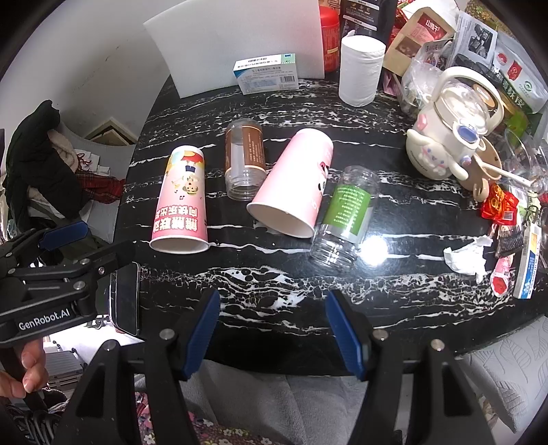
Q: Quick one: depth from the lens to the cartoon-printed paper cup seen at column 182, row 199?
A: about 10.4 in
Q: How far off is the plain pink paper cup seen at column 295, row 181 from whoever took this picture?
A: about 9.1 in
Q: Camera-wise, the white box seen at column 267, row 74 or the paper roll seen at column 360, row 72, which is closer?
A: the paper roll
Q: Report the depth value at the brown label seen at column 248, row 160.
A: about 10.7 in
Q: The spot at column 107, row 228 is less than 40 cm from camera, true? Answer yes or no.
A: no
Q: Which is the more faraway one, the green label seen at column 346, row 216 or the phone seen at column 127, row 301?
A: the phone
